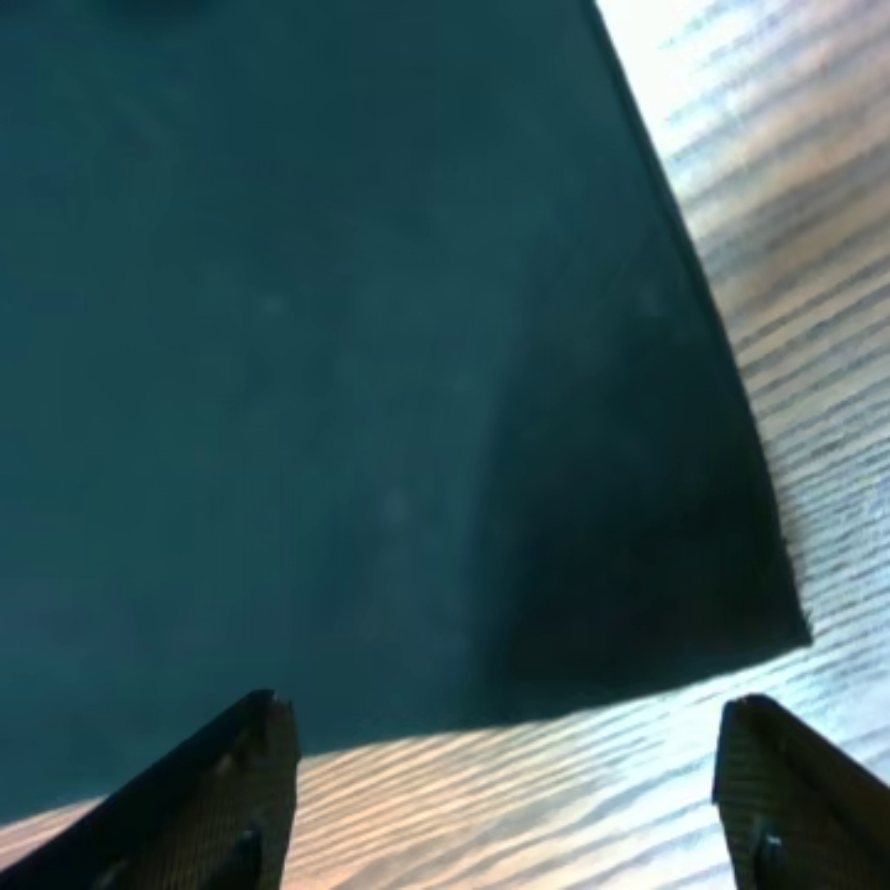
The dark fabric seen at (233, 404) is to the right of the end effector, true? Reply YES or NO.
NO
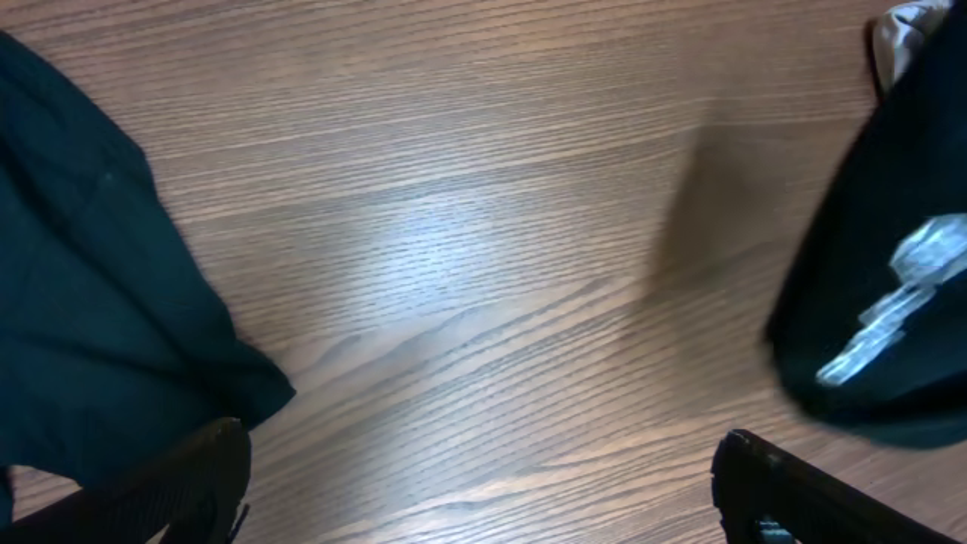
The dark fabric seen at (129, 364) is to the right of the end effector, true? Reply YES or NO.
NO
